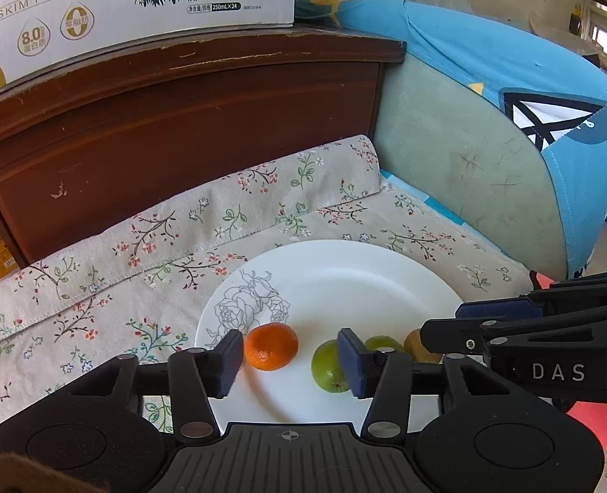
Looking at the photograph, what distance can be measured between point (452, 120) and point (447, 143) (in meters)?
0.030

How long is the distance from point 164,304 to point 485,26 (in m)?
0.416

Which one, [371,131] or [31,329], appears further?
[371,131]

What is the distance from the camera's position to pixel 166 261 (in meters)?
0.264

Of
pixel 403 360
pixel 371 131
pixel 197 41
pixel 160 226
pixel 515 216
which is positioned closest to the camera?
pixel 403 360

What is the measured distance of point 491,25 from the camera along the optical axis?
238 millimetres

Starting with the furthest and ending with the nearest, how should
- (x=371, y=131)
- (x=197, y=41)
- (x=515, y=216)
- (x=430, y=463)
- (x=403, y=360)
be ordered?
(x=371, y=131) → (x=515, y=216) → (x=197, y=41) → (x=403, y=360) → (x=430, y=463)

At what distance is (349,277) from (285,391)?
113 millimetres

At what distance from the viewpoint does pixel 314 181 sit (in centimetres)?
33.2

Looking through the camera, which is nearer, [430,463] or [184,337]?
[430,463]

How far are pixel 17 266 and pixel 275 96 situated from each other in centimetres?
33.2

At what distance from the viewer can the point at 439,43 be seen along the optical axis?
0.288 metres

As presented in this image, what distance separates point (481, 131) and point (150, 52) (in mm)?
326

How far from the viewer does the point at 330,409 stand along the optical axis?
0.175m

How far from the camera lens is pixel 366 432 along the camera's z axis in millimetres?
60

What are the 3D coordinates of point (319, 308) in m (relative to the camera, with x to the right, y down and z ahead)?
(0.012, 0.046, 0.236)

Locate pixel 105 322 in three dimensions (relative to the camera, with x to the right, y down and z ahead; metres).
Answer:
(-0.154, 0.059, 0.211)

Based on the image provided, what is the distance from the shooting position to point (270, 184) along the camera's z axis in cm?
30.9

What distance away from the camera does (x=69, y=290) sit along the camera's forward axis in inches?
8.35

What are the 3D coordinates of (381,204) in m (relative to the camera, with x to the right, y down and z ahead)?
(0.090, -0.049, 0.358)

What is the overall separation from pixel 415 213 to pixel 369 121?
140 millimetres

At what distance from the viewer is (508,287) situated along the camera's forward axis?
0.884 feet

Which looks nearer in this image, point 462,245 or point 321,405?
point 321,405
